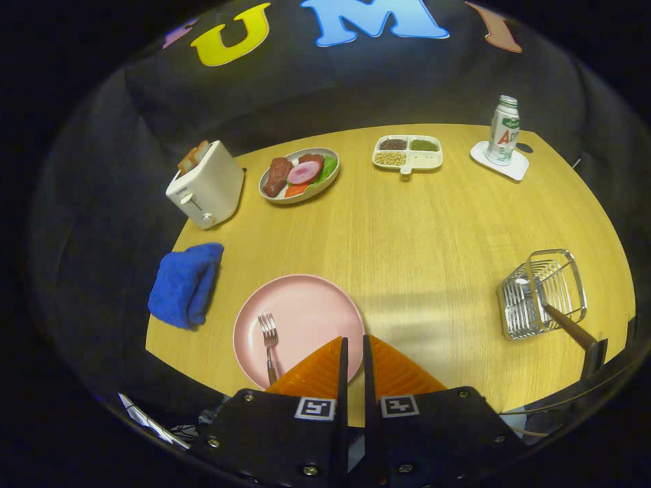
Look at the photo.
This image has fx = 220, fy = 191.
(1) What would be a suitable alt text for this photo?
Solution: A robot gripper reaches over a wooden table set with a plate, a fork, a toaster, a bowl of food and a wire basket.
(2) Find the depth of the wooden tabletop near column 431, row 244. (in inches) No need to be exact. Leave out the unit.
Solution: 13
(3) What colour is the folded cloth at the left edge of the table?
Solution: The folded cloth is blue.
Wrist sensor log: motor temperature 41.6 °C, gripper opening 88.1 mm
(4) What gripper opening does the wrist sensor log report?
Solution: 88.1 mm
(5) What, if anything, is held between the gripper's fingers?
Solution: Nothing
